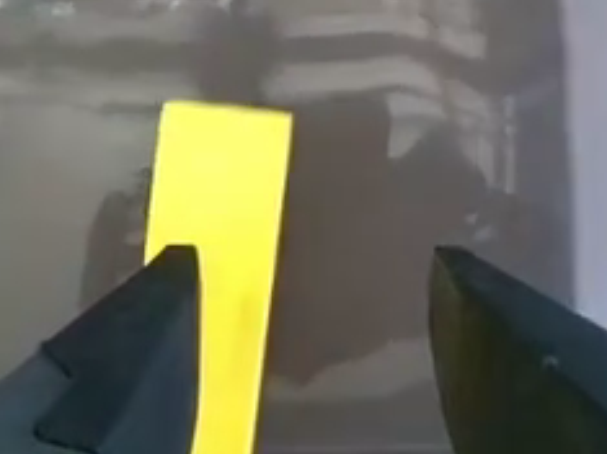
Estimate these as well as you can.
Prompt: Let me know the depth of the yellow block located at (223, 285). Report lengths in inches.
Response: Approx. 6.4 inches

Prompt: Give me the depth of pixel (226, 32). Report lengths in inches.
Response: Approx. 7.0 inches

Prompt: How far does the camera sit from pixel (481, 248), in inches?
Response: Approx. 7.1 inches

Prompt: how far apart pixel (226, 32) and the yellow block located at (223, 285)
Report lengths in inches.
Response: Approx. 2.2 inches

Prompt: Pixel (507, 29) from pixel (174, 107), distance, in inches?
Response: Approx. 2.9 inches

